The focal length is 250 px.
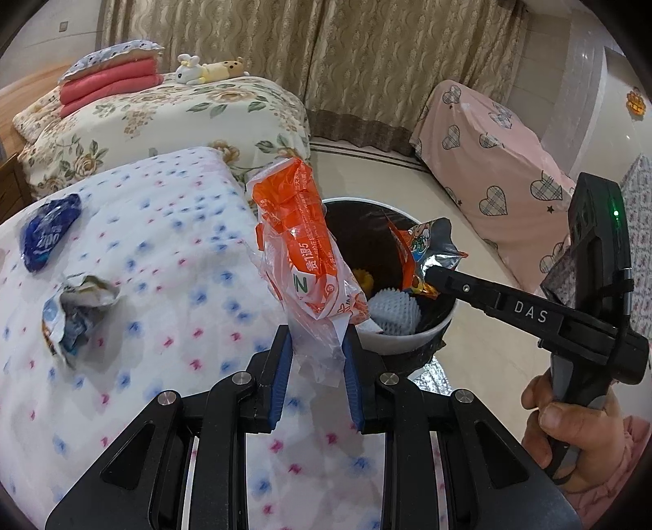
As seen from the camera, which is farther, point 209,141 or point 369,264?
point 209,141

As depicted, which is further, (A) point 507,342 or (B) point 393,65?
(B) point 393,65

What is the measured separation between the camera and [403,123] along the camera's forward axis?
173.8 cm

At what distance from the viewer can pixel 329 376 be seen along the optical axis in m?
0.120

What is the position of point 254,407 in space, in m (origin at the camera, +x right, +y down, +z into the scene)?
(-0.018, 0.042, 0.066)

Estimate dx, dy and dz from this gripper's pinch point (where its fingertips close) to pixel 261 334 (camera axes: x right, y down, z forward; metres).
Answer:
(-0.033, 0.007, 0.021)

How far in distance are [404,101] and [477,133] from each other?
72.9 cm

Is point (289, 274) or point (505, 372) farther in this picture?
point (505, 372)

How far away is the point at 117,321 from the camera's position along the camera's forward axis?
13.3cm

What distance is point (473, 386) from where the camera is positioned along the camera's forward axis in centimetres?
65.2

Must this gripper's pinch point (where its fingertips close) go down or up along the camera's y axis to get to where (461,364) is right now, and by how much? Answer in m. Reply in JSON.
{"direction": "down", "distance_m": 0.294}

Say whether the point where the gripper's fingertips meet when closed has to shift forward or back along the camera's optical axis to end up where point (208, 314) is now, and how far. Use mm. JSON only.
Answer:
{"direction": "forward", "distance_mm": 25}

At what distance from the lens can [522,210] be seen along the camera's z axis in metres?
0.955

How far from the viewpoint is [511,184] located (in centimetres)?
98.4

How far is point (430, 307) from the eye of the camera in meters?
0.279

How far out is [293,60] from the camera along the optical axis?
135.6 centimetres

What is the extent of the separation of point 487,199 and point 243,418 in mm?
1574

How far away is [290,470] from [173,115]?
37.54 inches

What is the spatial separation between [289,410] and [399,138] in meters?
2.206

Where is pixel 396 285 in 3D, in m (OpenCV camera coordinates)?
(0.115, 0.025, 0.341)

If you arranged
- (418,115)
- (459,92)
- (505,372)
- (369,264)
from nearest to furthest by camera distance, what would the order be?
1. (369,264)
2. (505,372)
3. (459,92)
4. (418,115)

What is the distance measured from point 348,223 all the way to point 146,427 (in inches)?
12.51

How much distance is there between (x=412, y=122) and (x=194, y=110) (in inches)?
69.21

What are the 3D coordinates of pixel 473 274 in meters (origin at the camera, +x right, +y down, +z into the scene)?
(0.760, 0.030, 1.027)

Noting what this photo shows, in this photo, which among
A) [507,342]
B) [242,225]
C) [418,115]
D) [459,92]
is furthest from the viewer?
[418,115]

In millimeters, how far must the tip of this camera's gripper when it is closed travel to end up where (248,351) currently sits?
44

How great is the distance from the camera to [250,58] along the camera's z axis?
1.287 meters
